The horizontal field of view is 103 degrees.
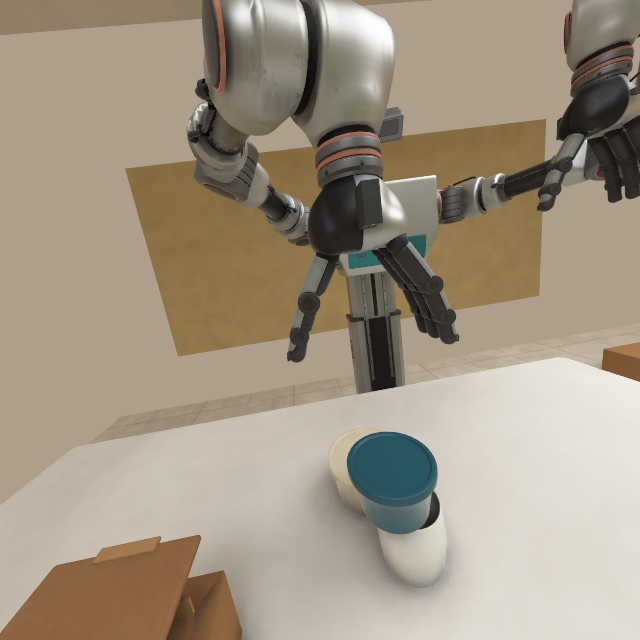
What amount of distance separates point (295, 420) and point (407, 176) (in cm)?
465.9

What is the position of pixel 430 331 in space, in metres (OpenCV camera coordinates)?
(0.116, 0.012, 0.263)

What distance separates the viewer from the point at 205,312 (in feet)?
13.950

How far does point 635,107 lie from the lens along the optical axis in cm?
33.8

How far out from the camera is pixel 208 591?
204mm

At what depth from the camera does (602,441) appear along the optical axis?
0.410 metres

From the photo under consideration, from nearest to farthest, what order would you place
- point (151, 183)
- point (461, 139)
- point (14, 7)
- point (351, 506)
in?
point (351, 506)
point (14, 7)
point (151, 183)
point (461, 139)

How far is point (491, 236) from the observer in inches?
176.30

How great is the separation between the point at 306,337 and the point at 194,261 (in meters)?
4.445

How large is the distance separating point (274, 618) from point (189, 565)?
14.7cm

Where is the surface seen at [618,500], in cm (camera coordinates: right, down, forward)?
(38.2, 23.1, 32.0)

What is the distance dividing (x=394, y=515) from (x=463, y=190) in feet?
2.938

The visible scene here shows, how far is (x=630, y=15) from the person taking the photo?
0.316 metres

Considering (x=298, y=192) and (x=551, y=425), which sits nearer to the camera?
(x=551, y=425)

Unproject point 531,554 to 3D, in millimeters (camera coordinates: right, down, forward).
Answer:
(236, 262, 279)

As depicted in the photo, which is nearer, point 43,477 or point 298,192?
point 43,477

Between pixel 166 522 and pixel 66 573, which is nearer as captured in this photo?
pixel 66 573

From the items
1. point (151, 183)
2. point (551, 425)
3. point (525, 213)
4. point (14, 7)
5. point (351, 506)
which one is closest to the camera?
point (351, 506)

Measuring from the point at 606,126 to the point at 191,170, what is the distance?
183.18 inches

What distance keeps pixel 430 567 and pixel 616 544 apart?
21.6 cm

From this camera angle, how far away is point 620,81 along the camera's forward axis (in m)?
0.335

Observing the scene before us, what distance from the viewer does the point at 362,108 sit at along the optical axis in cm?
19.2

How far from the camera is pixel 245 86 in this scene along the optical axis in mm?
177
